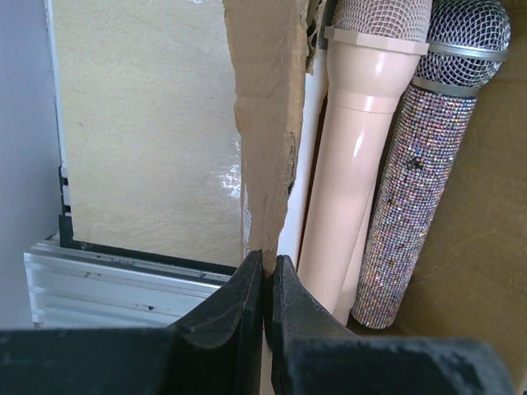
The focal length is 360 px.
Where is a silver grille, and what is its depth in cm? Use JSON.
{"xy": [388, 18], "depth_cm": 15.6}
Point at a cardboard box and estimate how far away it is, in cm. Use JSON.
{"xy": [496, 257], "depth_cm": 21.2}
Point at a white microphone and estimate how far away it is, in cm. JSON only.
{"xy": [375, 36], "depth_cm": 15.8}
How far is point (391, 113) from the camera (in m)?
0.187
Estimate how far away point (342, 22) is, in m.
0.164
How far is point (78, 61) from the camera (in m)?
0.284
